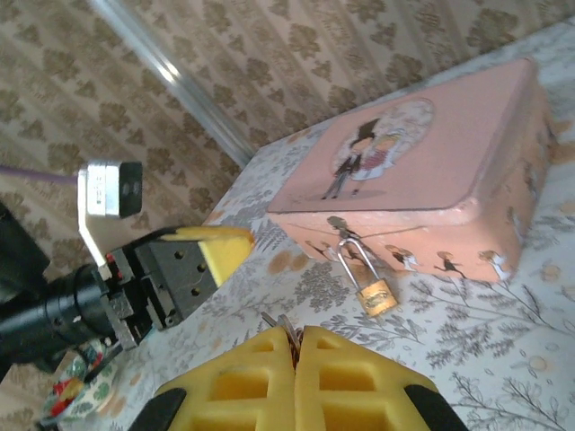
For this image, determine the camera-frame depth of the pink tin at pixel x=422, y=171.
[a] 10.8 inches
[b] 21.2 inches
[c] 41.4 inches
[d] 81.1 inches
[a] 10.8 inches
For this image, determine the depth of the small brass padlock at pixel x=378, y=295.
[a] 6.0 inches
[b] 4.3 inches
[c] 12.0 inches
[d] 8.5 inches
[c] 12.0 inches
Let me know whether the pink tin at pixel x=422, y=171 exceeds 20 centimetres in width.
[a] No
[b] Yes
[b] Yes
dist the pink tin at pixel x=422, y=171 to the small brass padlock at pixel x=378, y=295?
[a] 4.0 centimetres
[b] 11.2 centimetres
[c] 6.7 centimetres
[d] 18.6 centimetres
[b] 11.2 centimetres
